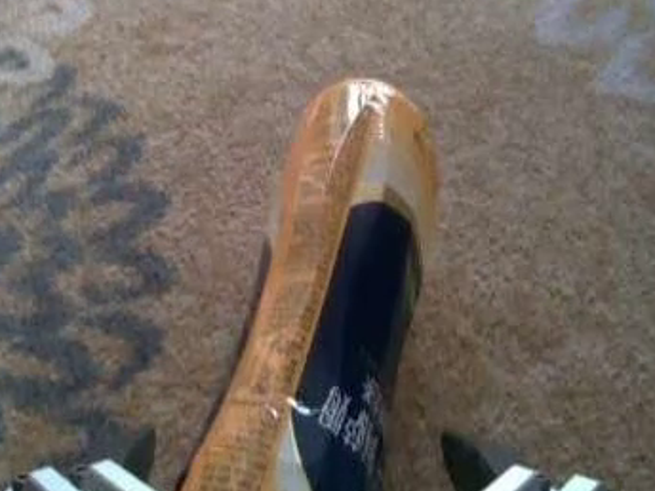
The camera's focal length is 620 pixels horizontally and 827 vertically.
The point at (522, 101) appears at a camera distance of 0.35 metres.
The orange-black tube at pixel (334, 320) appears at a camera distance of 0.19 metres.
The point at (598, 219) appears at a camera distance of 0.31 metres.
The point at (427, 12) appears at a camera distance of 0.40 metres.
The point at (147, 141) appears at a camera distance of 0.32 metres.
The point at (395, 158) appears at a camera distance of 0.23 metres.
